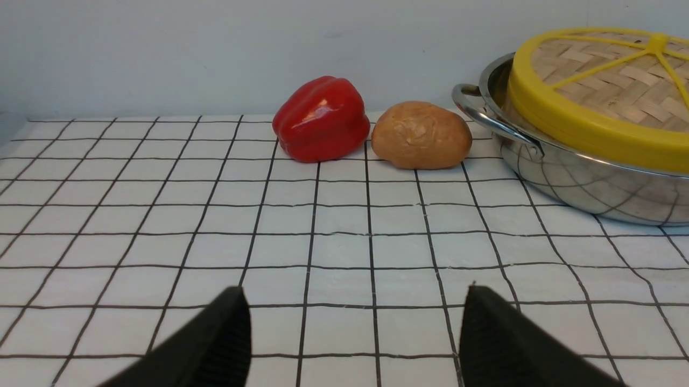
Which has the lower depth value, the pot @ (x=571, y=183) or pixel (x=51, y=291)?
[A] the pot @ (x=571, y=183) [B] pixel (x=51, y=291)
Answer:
B
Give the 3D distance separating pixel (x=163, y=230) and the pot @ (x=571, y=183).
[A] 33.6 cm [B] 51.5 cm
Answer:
A
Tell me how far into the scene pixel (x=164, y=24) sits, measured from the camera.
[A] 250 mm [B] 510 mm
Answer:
B
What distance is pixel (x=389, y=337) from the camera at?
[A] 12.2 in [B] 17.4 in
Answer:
A
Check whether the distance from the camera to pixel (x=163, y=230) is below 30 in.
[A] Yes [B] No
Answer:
A
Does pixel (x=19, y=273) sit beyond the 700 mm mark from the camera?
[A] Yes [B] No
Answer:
B
